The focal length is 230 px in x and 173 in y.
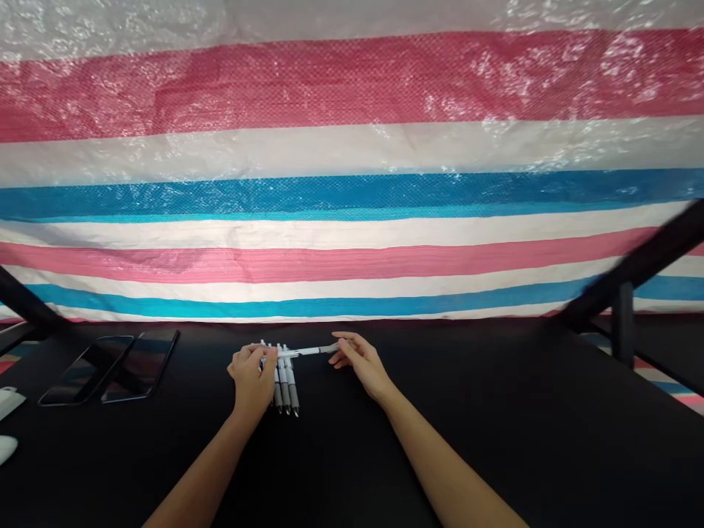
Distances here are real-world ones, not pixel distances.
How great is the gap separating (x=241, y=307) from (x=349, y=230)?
26.6 centimetres

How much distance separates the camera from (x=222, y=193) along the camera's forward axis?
238mm

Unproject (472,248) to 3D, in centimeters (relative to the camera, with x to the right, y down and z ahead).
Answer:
(16.5, -3.0, 38.1)

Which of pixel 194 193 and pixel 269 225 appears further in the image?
pixel 269 225

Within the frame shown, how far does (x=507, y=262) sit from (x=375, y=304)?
0.22 meters

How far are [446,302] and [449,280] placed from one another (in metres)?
0.09

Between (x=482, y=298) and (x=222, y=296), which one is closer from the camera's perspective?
(x=222, y=296)

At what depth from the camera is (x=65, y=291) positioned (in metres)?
0.34

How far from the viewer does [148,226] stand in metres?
0.27

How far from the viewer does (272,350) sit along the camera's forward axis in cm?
34.2

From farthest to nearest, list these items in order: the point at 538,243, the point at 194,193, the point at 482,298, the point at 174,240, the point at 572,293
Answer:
the point at 572,293 > the point at 482,298 > the point at 538,243 > the point at 174,240 > the point at 194,193

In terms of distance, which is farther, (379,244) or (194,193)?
(379,244)

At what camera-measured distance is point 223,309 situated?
0.39 meters

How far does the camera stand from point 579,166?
307 millimetres

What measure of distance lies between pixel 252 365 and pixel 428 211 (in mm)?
375

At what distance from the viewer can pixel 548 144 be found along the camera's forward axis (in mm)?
286

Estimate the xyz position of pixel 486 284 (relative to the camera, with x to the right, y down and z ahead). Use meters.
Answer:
(0.221, 0.045, 0.457)

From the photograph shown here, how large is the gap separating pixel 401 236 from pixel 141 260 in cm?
38.2

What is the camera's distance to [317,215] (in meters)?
0.29

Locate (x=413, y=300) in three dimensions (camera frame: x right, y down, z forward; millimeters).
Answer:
(104, 87, 450)

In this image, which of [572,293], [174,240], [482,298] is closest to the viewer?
[174,240]

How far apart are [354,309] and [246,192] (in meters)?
0.32

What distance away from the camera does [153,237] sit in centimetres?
28.5
